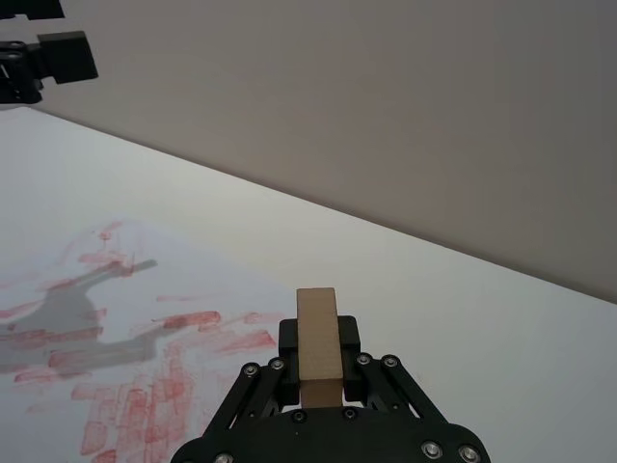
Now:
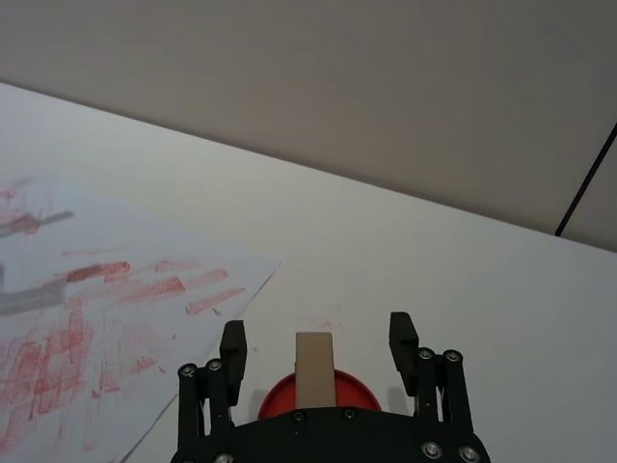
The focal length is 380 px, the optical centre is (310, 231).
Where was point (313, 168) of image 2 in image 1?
[382, 221]
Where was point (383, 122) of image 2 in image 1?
[458, 182]
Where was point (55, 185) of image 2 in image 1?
[144, 229]
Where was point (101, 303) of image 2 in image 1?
[197, 352]
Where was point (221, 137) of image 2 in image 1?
[292, 186]
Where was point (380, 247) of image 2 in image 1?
[460, 309]
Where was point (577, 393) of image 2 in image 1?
out of view
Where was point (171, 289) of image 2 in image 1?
[262, 343]
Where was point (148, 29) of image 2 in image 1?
[233, 86]
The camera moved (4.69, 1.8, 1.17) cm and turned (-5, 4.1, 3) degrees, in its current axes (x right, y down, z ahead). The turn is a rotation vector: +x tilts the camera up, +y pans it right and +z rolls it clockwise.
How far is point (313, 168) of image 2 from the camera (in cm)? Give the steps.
Match in image 1: (382, 221)
Lens distortion: small
Corrected for the turn = (382, 221) rotated by (5, -4.1, -3) degrees = (353, 185)
Parallax in x = 353 - 313 = 40 px
Pixels from centre = 353 - 310 = 43 px
Depth = (focal length · move right - pixels from centre · move ahead) / parallax = (380 · 4.69 - 43 · 1.17) / 40 = (1782.2 - 50.31) / 40 = 1731.89 / 40 = 43.3 cm
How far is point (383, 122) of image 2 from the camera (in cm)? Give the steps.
Match in image 1: (458, 182)
Lens distortion: small
Corrected for the turn = (458, 182) rotated by (5, -4.1, -3) degrees = (426, 143)
Parallax in x = 426 - 383 = 43 px
Pixels from centre = 426 - 310 = 116 px
Depth = (focal length · move right - pixels from centre · move ahead) / parallax = (380 · 4.69 - 116 · 1.17) / 43 = (1782.2 - 135.72) / 43 = 1646.48 / 43 = 38.3 cm
